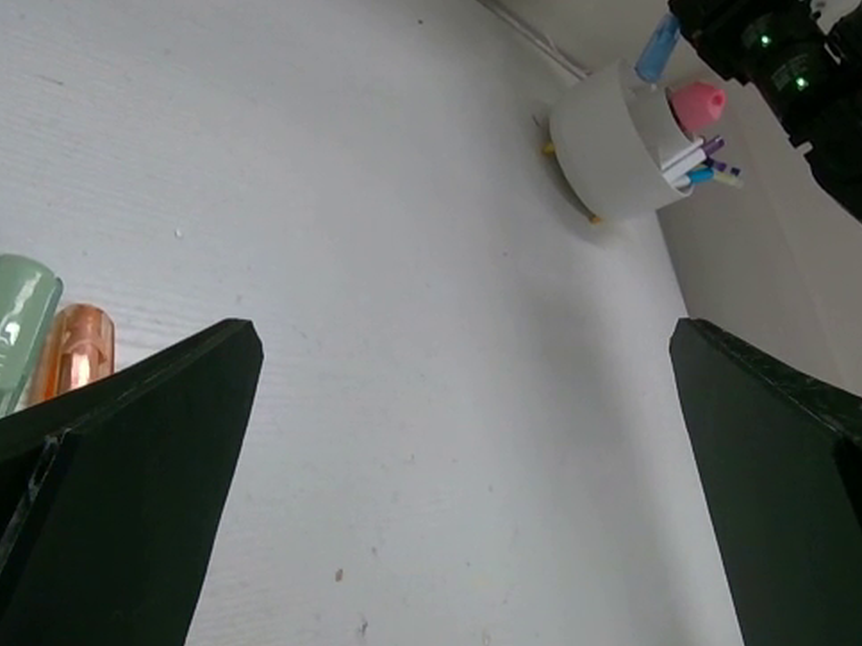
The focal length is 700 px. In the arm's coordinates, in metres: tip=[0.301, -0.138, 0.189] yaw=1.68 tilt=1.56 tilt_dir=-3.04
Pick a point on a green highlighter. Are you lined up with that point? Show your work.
Green highlighter: at (4, 322)
Spot straight below the gripper: (73, 508)
Offset right in the image: about -0.047 m
Offset up in the image: about 0.046 m
Image right, in the arm's axes = (cos(yaw), sin(yaw)) = (cos(1.68), sin(1.68)) = (-0.109, 0.994)
Image up, in the arm's axes = (-sin(yaw), cos(yaw)) = (-0.994, -0.109)
Move = offset right * image right + offset up * image up = -0.047 * (-0.109, 0.994) + 0.046 * (-0.994, -0.109) = (-0.041, -0.052) m
Goal = tip + move = (0.301, -0.138) + (-0.041, -0.052) = (0.260, -0.190) m
Length of the move = sqrt((-0.041)^2 + (-0.052)^2) = 0.066 m
Lined up (within 0.02 m)? 0.066 >= 0.02, so no
